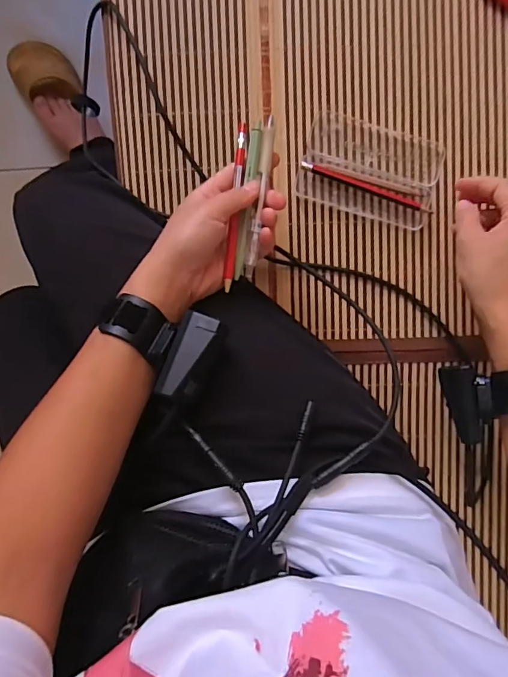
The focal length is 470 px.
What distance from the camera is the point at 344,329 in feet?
1.609

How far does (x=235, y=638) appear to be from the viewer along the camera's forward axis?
0.808 feet

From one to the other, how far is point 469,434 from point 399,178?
10.11 inches

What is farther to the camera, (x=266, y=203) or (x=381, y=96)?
(x=381, y=96)

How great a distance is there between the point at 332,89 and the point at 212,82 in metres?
0.121

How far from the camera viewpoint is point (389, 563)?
335mm

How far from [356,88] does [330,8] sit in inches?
3.25

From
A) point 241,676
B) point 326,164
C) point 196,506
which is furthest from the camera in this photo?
point 326,164

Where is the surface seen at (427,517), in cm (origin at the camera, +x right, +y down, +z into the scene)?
(13.6, 14.0, 36.9)

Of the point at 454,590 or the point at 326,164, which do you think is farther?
the point at 326,164

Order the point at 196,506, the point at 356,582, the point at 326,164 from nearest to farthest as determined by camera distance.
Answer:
the point at 356,582 → the point at 196,506 → the point at 326,164

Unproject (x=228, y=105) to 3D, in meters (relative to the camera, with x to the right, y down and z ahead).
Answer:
(-0.026, -0.236, 0.478)

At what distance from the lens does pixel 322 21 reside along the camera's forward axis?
0.469 metres

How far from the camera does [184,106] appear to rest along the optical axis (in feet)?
1.566

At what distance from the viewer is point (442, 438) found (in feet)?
1.601

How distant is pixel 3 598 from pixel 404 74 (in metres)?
0.544

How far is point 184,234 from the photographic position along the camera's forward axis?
1.212ft

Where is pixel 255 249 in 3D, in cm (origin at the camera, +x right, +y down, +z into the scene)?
(0.1, -7.7, 41.2)

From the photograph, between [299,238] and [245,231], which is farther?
[299,238]

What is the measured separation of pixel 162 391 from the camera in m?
0.344

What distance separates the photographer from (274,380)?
1.242ft

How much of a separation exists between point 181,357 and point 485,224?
300mm

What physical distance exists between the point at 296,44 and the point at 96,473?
1.447ft
